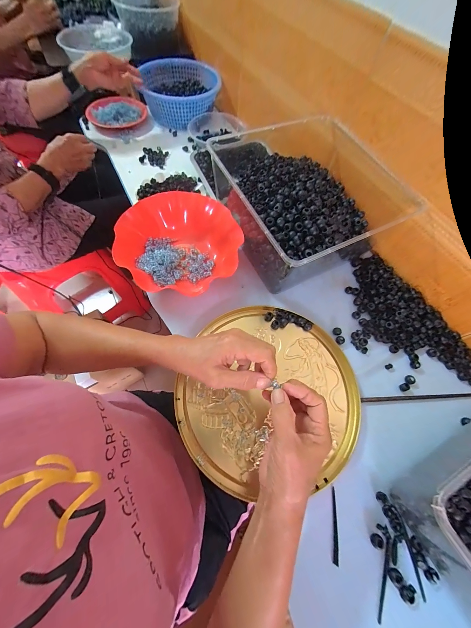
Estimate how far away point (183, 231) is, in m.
0.427
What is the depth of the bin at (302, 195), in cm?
46.8
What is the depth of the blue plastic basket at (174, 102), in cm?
80.8
